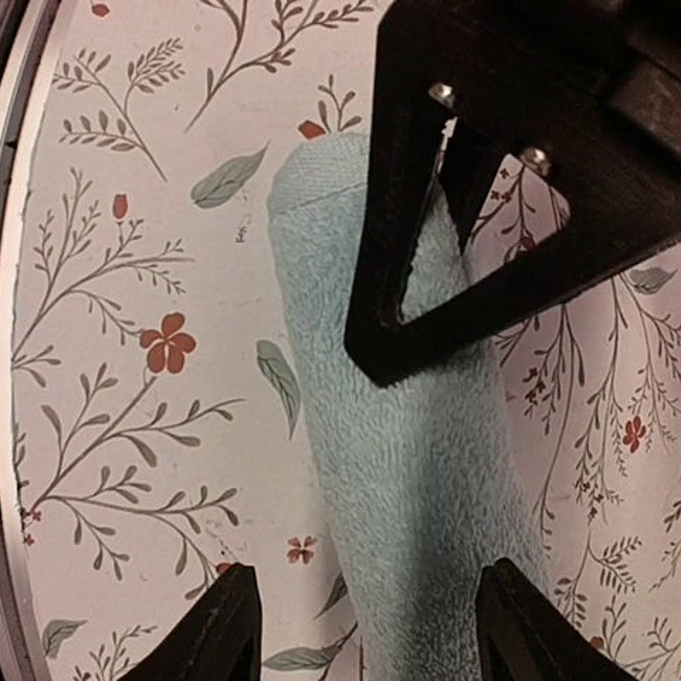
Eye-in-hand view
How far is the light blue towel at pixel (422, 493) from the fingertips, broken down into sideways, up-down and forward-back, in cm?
Right by 1.2 cm, up by 1.0 cm and forward by 1.8 cm
